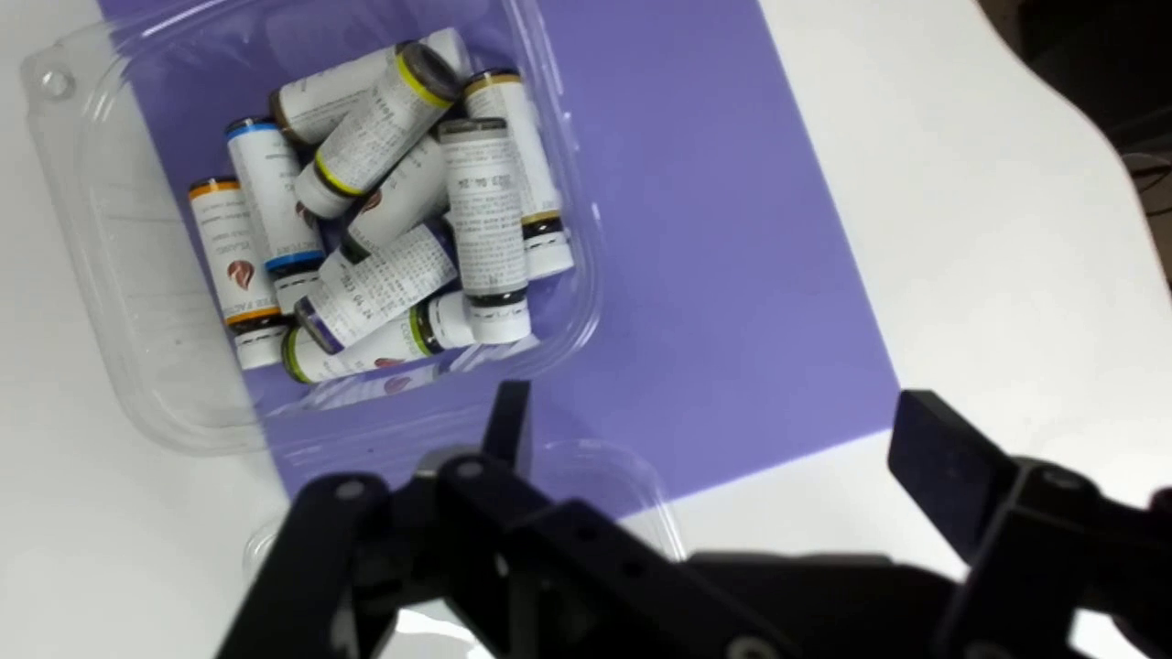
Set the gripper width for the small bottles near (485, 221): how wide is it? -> 2.5 cm
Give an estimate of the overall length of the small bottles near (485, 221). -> 8.2 cm
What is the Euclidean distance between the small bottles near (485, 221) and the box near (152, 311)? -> 18.0 cm
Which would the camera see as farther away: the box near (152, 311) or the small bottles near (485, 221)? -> the box
